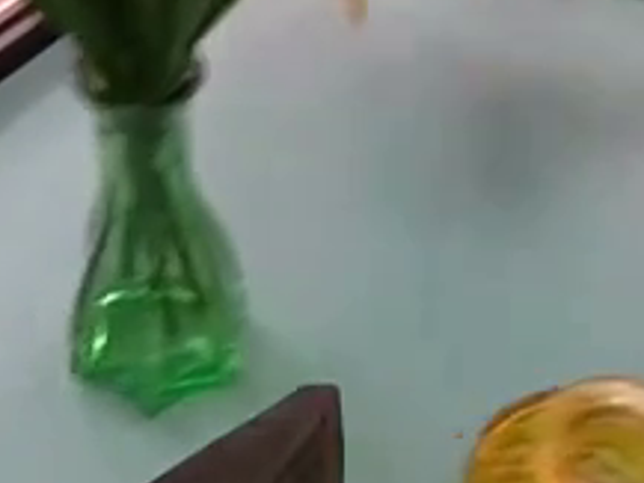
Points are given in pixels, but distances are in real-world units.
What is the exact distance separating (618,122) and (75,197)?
260 mm

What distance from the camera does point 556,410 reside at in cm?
23.8

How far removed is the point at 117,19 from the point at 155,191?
0.226 ft

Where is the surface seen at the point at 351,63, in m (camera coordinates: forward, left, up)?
(0.490, -0.016, 0.089)

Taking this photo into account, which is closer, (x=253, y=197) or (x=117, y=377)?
(x=117, y=377)

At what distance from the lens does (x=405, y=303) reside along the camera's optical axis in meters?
0.39

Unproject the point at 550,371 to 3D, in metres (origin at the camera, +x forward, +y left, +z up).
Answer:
(0.367, -0.090, -0.051)

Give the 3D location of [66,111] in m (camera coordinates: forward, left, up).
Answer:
(0.450, 0.111, 0.058)

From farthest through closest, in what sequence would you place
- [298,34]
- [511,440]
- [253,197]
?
[298,34] → [253,197] → [511,440]

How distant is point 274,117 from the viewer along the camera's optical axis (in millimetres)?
460

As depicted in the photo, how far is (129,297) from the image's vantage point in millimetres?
328

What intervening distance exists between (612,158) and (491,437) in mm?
239

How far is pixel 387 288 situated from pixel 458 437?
73mm

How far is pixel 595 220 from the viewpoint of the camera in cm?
42.4

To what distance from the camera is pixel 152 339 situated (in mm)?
336

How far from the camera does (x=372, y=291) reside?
390 millimetres

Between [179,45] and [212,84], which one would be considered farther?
[212,84]

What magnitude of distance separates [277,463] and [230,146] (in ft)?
1.21

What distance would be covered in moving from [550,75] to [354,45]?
0.338 feet

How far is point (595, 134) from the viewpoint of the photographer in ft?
1.52

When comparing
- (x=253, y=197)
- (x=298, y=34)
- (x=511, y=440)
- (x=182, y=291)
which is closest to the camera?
(x=511, y=440)

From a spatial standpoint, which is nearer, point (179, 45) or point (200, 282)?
point (179, 45)

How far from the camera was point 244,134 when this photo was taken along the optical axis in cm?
44.9
